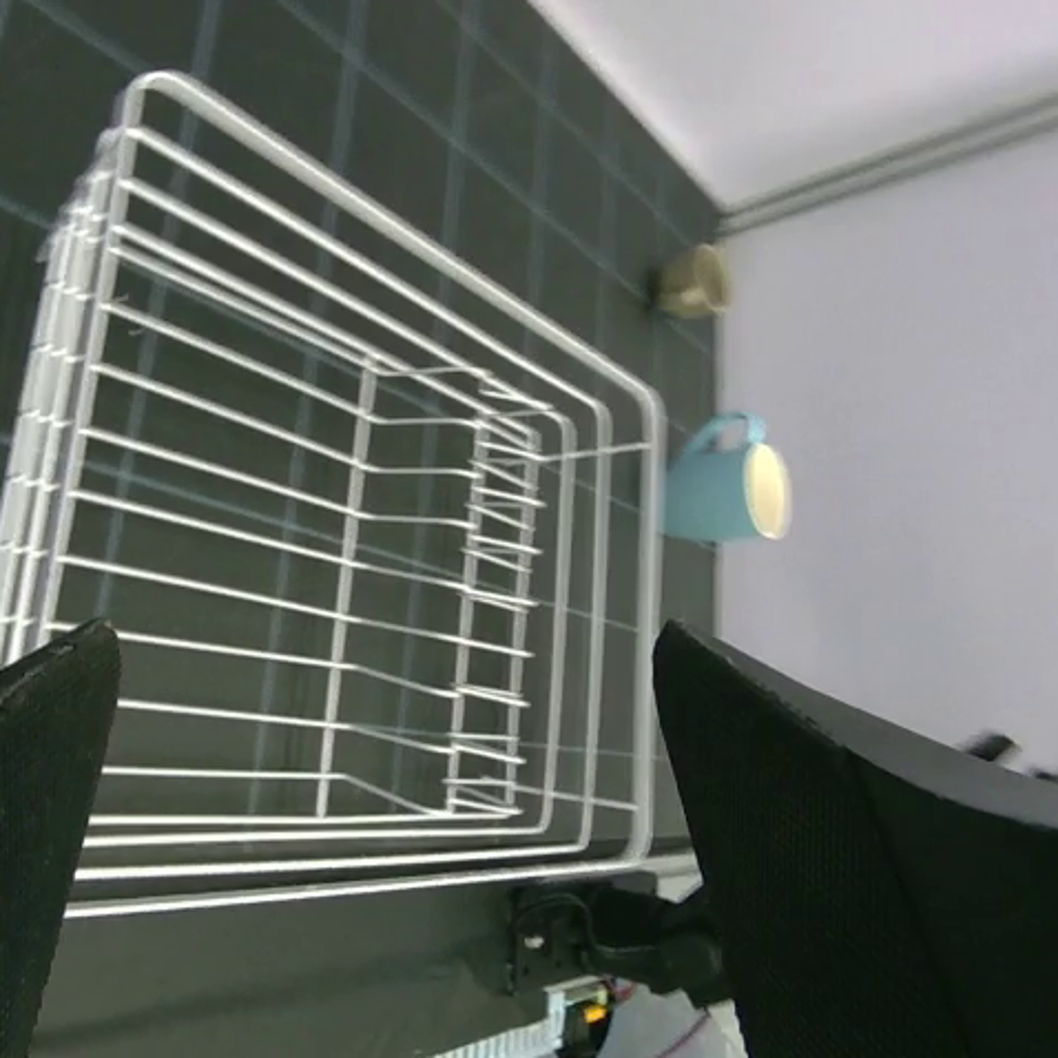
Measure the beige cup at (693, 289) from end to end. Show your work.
Actual size ≈ 6.4 cm
Endpoints: (693, 249), (693, 317)
Size in the image = 317 − 249 = 68 px
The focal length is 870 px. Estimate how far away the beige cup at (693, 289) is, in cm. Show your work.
Distance from the camera = focal length × actual size / size in the image = 870 × 6.4 / 68 = 81.9 cm
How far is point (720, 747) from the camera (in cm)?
12.1
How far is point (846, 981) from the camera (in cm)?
8.7
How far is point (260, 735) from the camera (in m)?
0.469
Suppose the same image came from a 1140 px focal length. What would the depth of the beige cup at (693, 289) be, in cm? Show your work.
Distance from the camera = focal length × actual size / size in the image = 1140 × 6.4 / 68 = 107.3 cm
